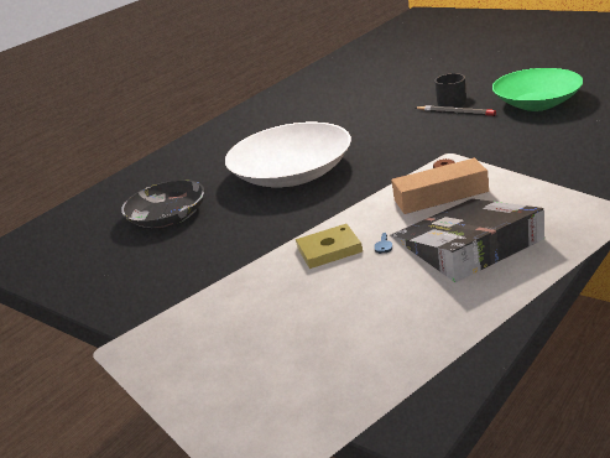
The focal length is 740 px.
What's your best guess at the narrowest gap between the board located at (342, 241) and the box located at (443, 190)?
3 inches

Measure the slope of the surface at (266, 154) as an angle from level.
35 deg

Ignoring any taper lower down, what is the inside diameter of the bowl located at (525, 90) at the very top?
5 inches

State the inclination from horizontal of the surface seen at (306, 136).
45 deg

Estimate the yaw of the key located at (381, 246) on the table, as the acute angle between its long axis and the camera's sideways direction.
81 deg

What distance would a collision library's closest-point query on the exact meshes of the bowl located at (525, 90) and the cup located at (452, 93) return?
2 inches

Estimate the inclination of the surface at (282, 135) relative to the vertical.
39 deg

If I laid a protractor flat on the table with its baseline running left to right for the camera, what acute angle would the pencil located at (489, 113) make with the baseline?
33 deg

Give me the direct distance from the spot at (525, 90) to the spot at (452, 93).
4 inches

